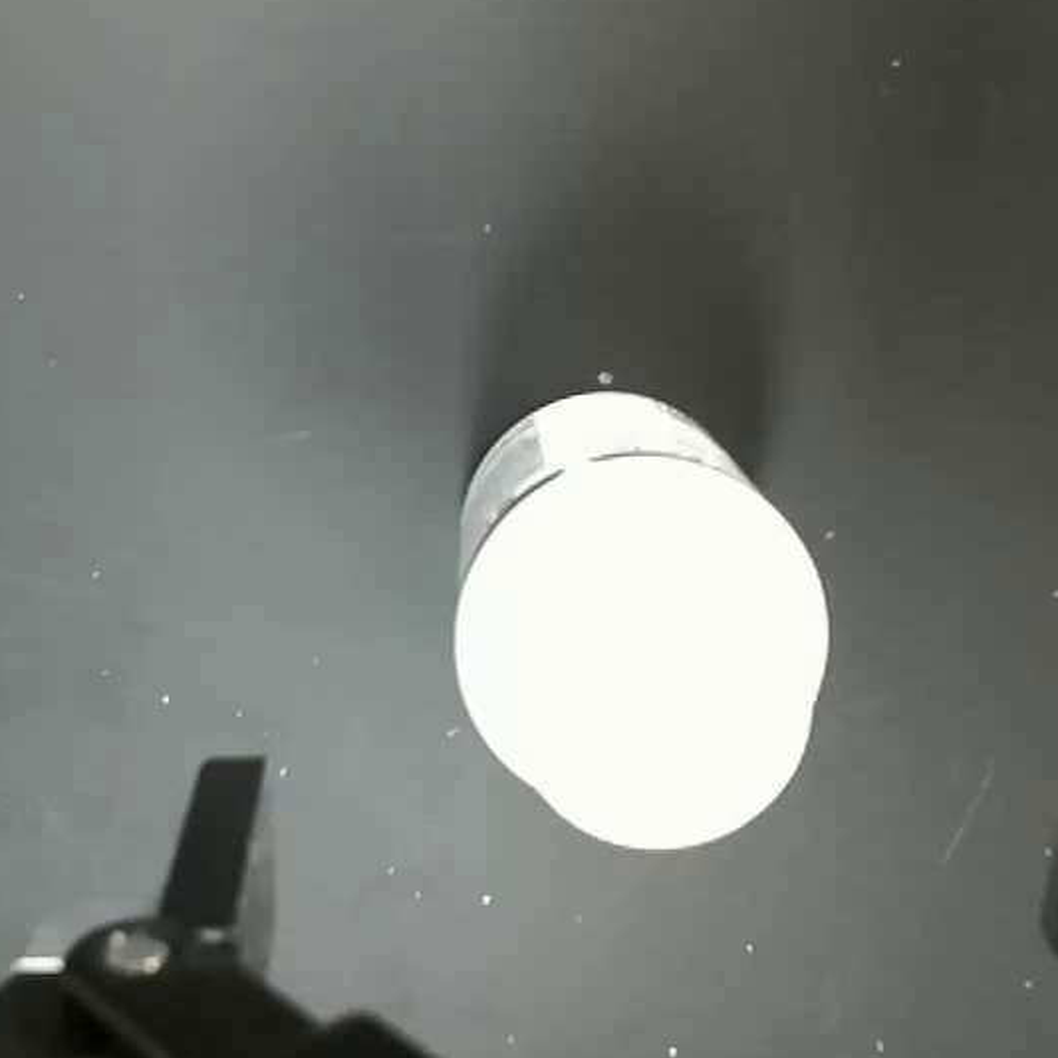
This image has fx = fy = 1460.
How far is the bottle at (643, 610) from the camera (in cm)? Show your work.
Physical span ≈ 5.5 cm
Opposite edges: (497, 757), (761, 493)
Apparent span = √((761 − 497)² + (757 − 493)²) = 373 px
Distance = focal length × physical span ÷ apparent span = 1460 × 5.5 ÷ 373 = 21.5 cm
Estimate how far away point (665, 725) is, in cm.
20.7
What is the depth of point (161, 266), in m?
0.279
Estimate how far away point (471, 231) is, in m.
0.274
